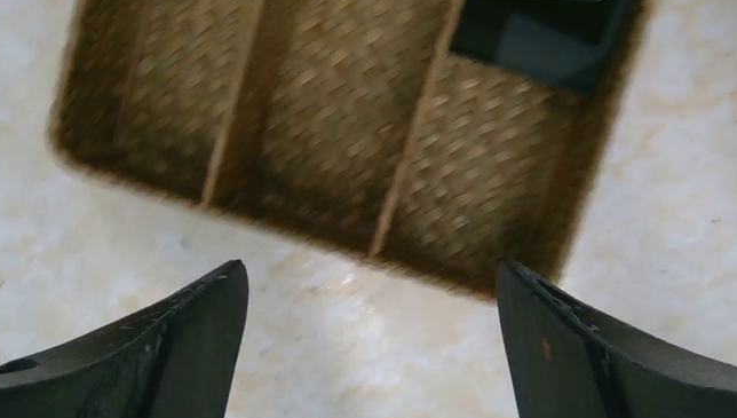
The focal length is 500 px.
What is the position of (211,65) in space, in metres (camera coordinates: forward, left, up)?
(0.288, 0.091, 0.083)

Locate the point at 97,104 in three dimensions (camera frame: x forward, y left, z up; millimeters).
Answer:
(264, 143, 55)

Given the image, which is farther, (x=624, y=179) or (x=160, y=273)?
(x=160, y=273)

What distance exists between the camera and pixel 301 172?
0.292m

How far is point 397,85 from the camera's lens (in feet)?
0.922

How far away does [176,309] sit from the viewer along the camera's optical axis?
10.1cm

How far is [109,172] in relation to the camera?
0.870 feet

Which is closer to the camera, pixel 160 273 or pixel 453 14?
pixel 453 14

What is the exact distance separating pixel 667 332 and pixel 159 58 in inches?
13.49

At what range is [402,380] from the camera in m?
0.308

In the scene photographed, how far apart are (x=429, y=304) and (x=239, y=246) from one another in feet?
0.394

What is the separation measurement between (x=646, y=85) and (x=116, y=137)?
0.307 meters

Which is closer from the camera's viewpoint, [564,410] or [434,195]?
[564,410]

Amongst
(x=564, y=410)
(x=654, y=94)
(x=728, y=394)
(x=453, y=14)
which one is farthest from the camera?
(x=654, y=94)

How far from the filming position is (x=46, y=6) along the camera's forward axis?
11.44 inches

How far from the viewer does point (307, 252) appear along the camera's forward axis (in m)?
0.301

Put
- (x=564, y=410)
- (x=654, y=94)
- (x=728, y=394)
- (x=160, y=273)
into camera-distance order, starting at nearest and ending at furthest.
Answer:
(x=728, y=394)
(x=564, y=410)
(x=654, y=94)
(x=160, y=273)

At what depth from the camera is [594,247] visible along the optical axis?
0.288m

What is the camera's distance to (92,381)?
2.72 inches

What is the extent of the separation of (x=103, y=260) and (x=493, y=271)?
0.239 meters

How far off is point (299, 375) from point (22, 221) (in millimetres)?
196

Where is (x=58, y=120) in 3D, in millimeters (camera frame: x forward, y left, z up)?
(236, 146, 42)

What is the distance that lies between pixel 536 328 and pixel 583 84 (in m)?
0.179
